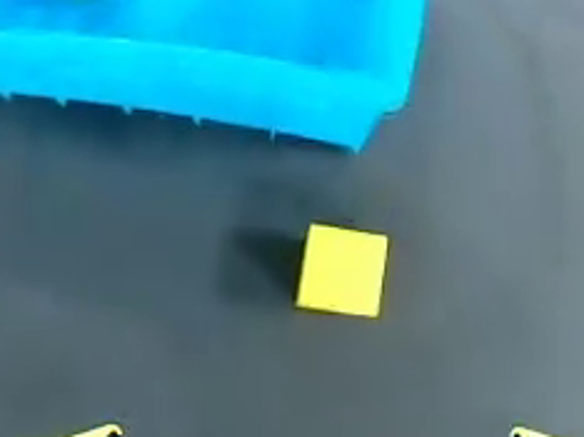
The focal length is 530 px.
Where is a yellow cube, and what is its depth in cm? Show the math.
Pixel: (343, 265)
Endpoints: (336, 313), (349, 231)
Apparent size = sqrt((349 - 336)^2 + (313 - 231)^2) = 83 px
Actual size ≈ 3.1 cm
Depth = focal length * actual size / apparent size = 530 * 3.1 / 83 = 19.8 cm
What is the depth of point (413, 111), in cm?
24.1
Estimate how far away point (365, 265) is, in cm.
19.9
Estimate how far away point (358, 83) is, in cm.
16.4
